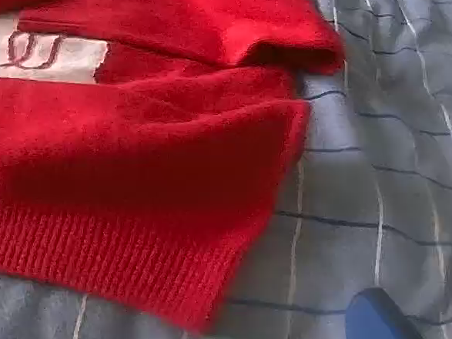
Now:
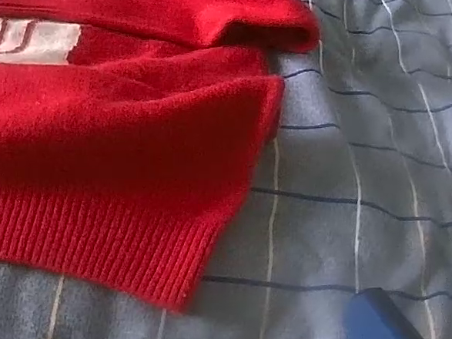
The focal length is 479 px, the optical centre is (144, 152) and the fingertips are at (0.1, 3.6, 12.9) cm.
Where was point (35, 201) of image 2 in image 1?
[61, 219]
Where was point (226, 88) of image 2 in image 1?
[253, 111]
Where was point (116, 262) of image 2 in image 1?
[140, 282]
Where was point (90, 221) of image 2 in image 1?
[115, 241]
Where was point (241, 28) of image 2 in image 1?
[267, 48]
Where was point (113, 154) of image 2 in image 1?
[139, 175]
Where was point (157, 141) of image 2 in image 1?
[183, 162]
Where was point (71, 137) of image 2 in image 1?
[98, 157]
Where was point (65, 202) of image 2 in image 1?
[91, 221]
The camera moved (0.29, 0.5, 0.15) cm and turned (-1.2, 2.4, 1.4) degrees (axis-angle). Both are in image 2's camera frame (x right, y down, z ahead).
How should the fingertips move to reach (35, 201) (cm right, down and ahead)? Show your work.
In image 1: (61, 219)
Lens distortion: small
Corrected for the turn = (61, 219) rotated by (1.2, -2.4, -1.4) degrees = (42, 212)
Shift in y = 212 - 201 = 11 px
Pixels from centre = 212 - 152 = 60 px
Depth = (focal length · move down - pixels from centre · move ahead) / shift = (479 · 0.5 - 60 · 0.15) / 11 = (239.5 - 9) / 11 = 230.5 / 11 = 21.0 cm
Right of the camera = (x - centre x) · depth / focal length = (35 - 144) · 21.0 / 479 = -4.8 cm
Down from the camera = (y - centre y) · depth / focal length = (201 - 152) · 21.0 / 479 = 2.1 cm
Offset = (right, down, depth) - fingertips = (-4.8, 2.1, 21.0) - (0.1, 3.6, 12.9) = (-4.9, -1.5, 8.1) cm
If I closed now, would that point be between the fingertips? no
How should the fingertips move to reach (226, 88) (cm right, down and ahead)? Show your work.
In image 1: (253, 111)
Lens distortion: small
Corrected for the turn = (253, 111) rotated by (1.2, -2.4, -1.4) degrees = (231, 99)
Shift in y = 99 - 88 = 11 px
Pixels from centre = 99 - 152 = -53 px
Depth = (focal length · move down - pixels from centre · move ahead) / shift = (479 · 0.5 - (-53) · 0.15) / 11 = (239.5 - (-7.95)) / 11 = 247.45 / 11 = 22.5 cm
Right of the camera = (x - centre x) · depth / focal length = (226 - 144) · 22.5 / 479 = 3.9 cm
Down from the camera = (y - centre y) · depth / focal length = (88 - 152) · 22.5 / 479 = -3.0 cm
Offset = (right, down, depth) - fingertips = (3.9, -3.0, 22.5) - (0.1, 3.6, 12.9) = (3.8, -6.6, 9.6) cm
If I closed now, would that point be between the fingertips? no
